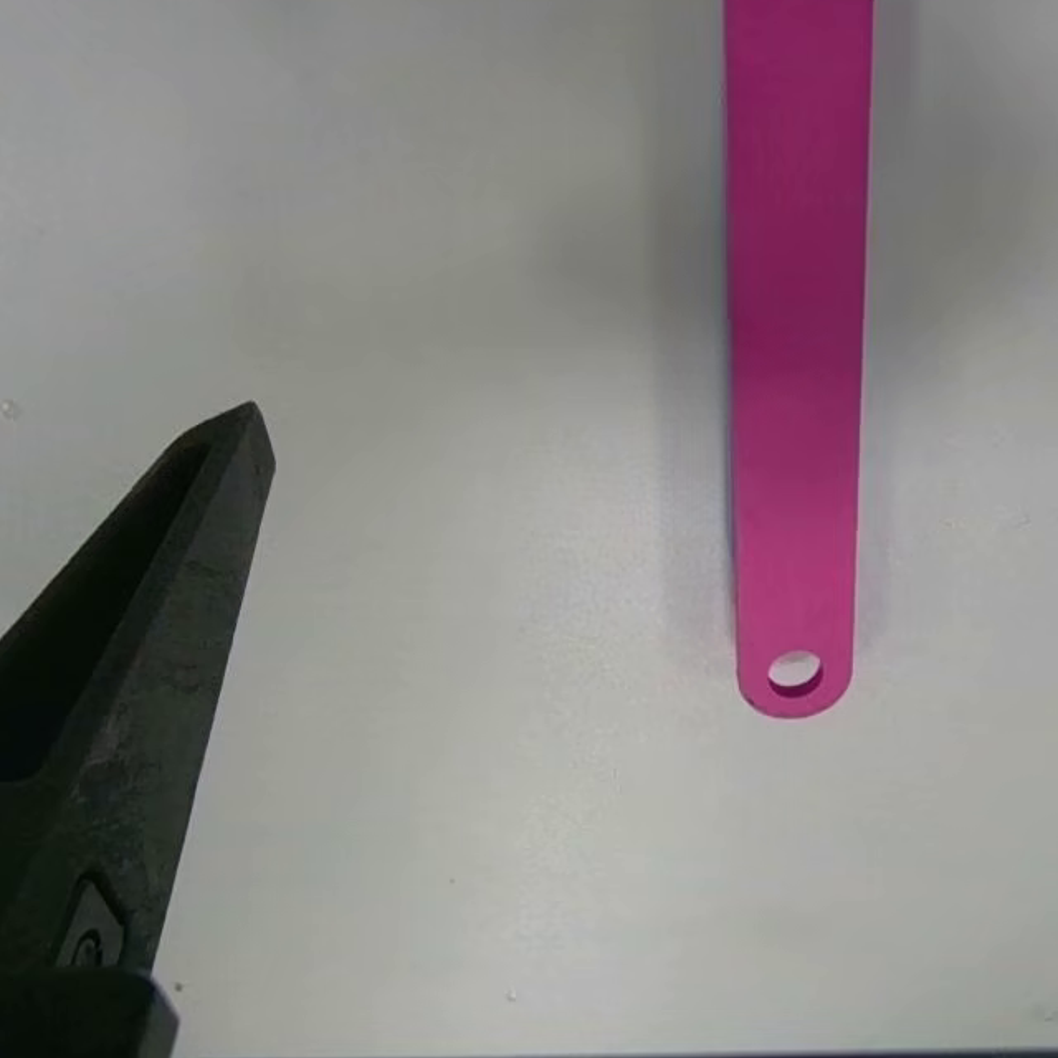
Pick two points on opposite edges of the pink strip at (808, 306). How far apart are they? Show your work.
True size ≈ 2.0 cm
Edge pixels: (728, 306), (862, 306)
Apparent size = 862 − 728 = 134 px
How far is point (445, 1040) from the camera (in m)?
0.231
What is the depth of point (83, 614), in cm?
8.8
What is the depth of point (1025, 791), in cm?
21.0
